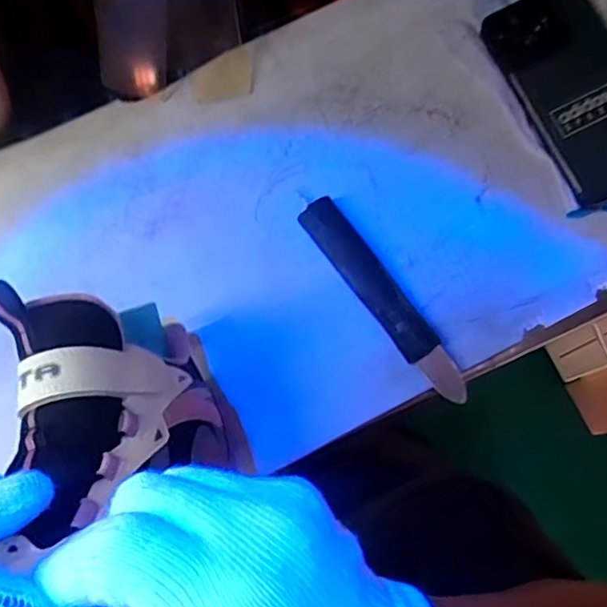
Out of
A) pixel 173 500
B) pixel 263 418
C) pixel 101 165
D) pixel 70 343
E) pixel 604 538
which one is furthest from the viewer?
pixel 604 538

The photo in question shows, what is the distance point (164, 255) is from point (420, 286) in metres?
0.185

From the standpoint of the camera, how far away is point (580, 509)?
1.093 meters

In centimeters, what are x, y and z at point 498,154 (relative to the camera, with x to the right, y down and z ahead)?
(14.2, -10.8, 44.2)

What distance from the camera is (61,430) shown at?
27.6 centimetres

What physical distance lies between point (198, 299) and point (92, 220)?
0.099 metres

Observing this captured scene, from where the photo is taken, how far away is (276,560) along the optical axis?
193mm

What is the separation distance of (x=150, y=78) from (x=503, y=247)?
30.5 centimetres

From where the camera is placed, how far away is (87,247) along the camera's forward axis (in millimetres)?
456

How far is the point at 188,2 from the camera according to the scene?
0.429 m

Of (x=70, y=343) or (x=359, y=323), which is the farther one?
(x=359, y=323)

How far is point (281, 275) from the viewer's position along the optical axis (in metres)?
0.439

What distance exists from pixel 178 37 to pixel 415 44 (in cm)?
17.3

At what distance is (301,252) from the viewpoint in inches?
17.21

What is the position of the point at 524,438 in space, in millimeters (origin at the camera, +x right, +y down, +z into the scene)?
(420, 257, 1149)

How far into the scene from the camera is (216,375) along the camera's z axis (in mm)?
427

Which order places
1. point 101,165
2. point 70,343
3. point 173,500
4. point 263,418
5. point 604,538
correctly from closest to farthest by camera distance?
point 173,500 → point 70,343 → point 263,418 → point 101,165 → point 604,538

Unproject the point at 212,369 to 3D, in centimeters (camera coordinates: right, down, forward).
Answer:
(-6.2, 4.5, 42.8)

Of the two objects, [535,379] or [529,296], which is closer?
[529,296]

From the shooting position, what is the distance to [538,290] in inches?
16.54

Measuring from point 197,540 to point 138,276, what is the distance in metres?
0.285

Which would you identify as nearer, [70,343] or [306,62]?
[70,343]

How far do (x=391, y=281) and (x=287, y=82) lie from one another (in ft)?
0.583
